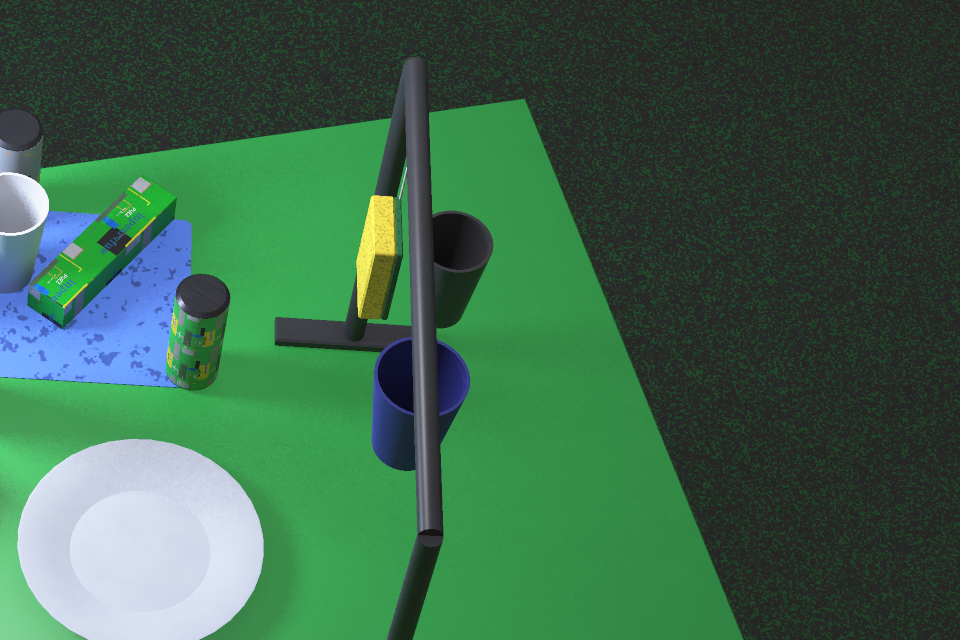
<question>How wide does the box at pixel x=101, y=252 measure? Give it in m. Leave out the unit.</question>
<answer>0.05</answer>
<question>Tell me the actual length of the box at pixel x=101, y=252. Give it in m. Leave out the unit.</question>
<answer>0.19</answer>
